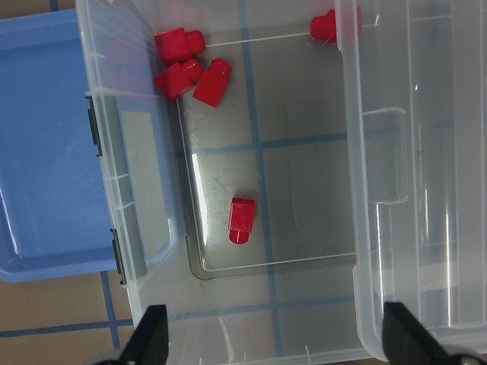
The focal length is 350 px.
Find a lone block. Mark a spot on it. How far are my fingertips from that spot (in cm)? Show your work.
Where the fingertips would meet: pixel (272, 310), depth ≈ 16.0 cm
Lone block: pixel (241, 220), depth ≈ 45.5 cm
Forward = object depth - fingertip depth = 45.5 - 16.0 = 29.5 cm
Right of the fingertips ≈ -1.9 cm
Down from the fingertips ≈ -0.8 cm
Distance = √(forward² + right² + down²) = √(29.5² + (-1.9)² + (-0.8)²) = 29.6 cm
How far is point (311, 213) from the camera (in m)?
0.490
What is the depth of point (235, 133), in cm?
46.8
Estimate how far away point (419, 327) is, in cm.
12.2
